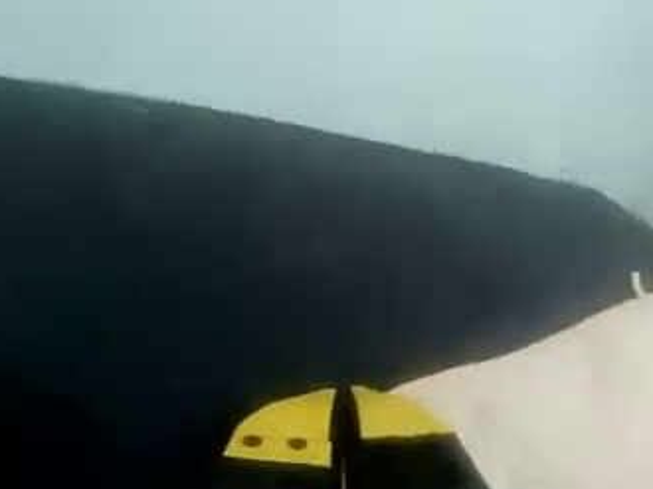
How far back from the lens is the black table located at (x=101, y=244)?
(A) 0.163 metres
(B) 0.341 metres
A
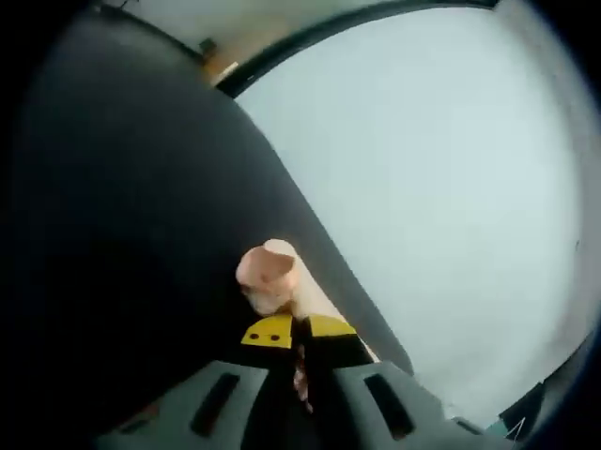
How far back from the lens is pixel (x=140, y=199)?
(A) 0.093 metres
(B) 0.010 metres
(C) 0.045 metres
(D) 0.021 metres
A
